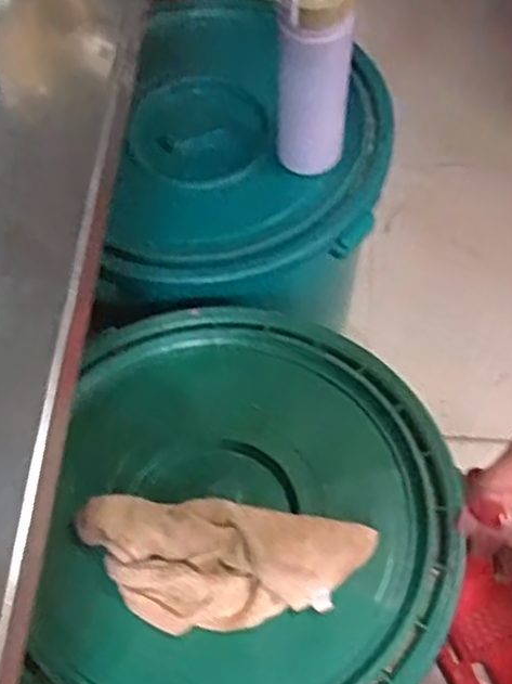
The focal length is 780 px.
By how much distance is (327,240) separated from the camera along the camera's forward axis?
866 mm

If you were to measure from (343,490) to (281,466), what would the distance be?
0.06m

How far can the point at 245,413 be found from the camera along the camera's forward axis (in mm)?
754

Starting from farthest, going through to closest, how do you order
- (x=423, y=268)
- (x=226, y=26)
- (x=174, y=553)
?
(x=423, y=268) → (x=226, y=26) → (x=174, y=553)

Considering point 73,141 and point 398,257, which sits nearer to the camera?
point 73,141

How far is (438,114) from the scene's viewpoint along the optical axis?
1.53m

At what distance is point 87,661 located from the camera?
62.7 centimetres

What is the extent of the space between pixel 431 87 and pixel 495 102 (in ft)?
0.41

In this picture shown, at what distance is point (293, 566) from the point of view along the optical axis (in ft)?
2.14

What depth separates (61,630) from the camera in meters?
0.64

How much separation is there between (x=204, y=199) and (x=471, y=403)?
0.62m

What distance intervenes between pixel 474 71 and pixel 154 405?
1.08m

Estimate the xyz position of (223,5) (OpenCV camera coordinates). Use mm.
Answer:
(-41, -401, 999)

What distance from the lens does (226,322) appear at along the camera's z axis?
2.609ft

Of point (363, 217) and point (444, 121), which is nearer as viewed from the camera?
point (363, 217)

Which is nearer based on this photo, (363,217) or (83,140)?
(83,140)

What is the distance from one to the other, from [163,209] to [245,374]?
22.6cm

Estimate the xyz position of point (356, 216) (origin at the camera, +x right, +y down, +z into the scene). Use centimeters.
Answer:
(10.8, -13.3, 87.6)

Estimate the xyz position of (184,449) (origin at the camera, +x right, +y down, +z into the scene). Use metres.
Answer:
(-0.070, 0.105, 0.746)

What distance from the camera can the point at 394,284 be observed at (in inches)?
55.36

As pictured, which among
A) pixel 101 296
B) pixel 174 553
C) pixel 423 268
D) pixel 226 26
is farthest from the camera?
pixel 423 268

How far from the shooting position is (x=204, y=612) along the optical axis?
2.103 feet

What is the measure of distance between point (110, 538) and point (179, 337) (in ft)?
0.74
